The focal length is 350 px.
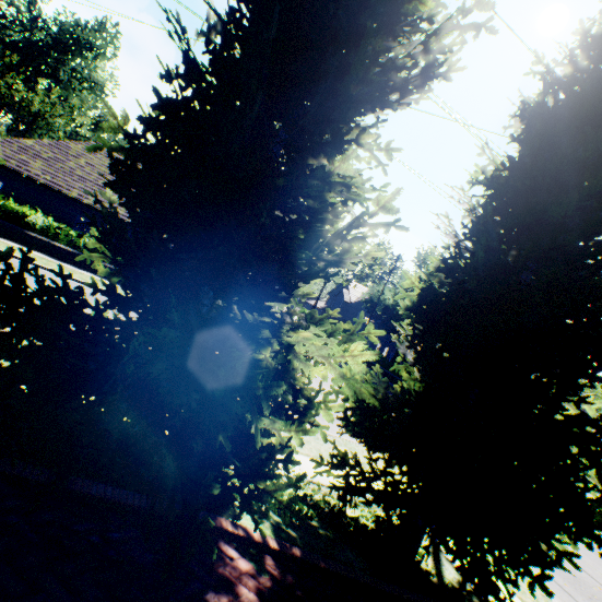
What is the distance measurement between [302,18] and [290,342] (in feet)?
12.1

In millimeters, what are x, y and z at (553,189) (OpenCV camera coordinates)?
(4358, -1939, 6066)

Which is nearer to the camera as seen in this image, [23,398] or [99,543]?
[99,543]

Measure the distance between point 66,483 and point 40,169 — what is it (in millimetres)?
24220

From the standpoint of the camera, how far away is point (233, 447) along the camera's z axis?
13.6ft

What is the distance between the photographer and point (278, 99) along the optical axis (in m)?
4.63

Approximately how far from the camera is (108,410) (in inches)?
131

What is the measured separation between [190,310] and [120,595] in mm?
3066

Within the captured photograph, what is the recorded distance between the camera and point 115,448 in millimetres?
4318

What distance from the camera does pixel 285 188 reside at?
16.0ft

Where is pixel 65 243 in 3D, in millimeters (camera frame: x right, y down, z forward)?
(-13252, -3271, 19150)

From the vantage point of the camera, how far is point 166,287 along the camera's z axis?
4429 mm

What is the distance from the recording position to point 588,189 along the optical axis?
595 centimetres

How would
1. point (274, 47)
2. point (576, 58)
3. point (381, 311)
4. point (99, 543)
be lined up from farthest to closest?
1. point (381, 311)
2. point (576, 58)
3. point (274, 47)
4. point (99, 543)

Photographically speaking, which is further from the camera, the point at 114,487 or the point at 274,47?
the point at 274,47

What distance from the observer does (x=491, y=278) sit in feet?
22.2

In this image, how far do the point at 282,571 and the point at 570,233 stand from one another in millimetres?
6351

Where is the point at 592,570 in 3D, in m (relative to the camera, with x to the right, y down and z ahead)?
(8.97, 8.28, 11.43)

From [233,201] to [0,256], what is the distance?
2.70 meters

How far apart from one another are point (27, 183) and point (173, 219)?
2284 centimetres

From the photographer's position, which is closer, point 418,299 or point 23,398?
point 23,398

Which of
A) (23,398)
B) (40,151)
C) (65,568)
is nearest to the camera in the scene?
(65,568)

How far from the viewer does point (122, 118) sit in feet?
14.8
